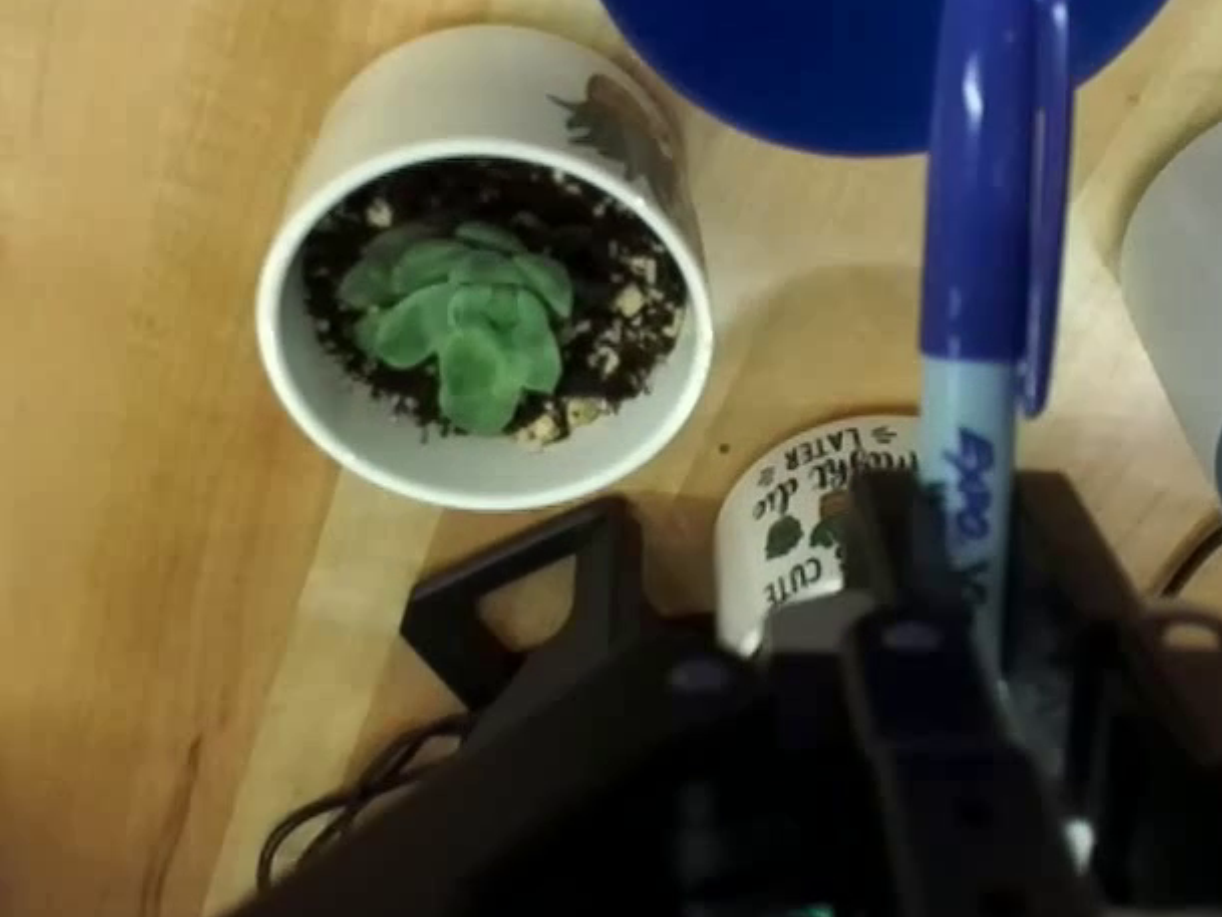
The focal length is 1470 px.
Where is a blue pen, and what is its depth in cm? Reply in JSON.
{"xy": [1002, 37], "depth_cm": 14.5}
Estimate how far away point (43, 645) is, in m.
0.373
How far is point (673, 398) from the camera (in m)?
0.274
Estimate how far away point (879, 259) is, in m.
0.322
